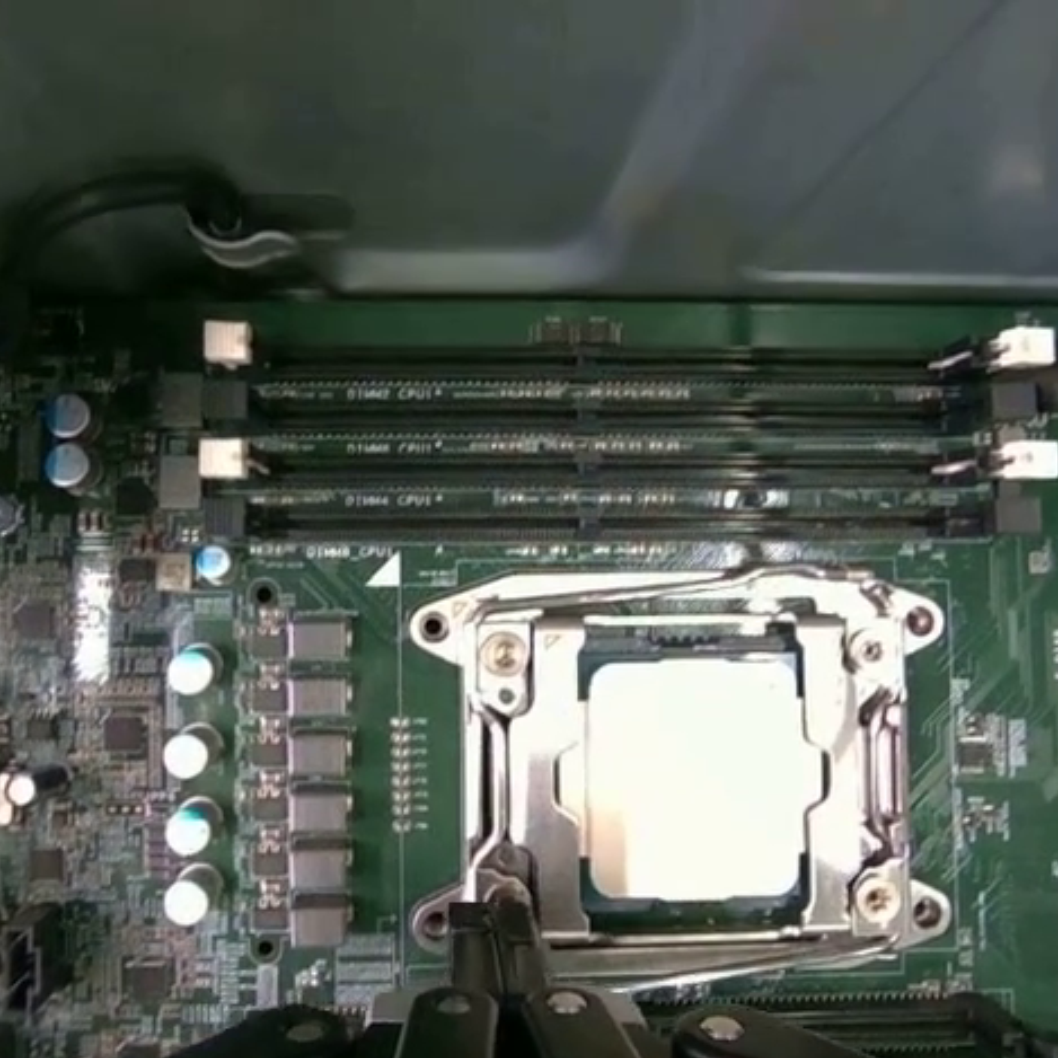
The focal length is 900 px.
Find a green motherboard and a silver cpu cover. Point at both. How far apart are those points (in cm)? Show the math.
Green motherboard: at (59, 580), depth ≈ 16.8 cm
Silver cpu cover: at (684, 734), depth ≈ 16.2 cm
Offset in the image plane ≈ 12.0 cm
Depth offset = 16.8 - 16.2 = 0.6 cm
Straight-line distance = √(offset in the image plane² + depth offset²) = √(12.0² + 0.6²) = 12.0 cm
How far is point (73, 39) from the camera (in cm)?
9.9
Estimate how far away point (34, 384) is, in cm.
16.9
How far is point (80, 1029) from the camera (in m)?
0.165
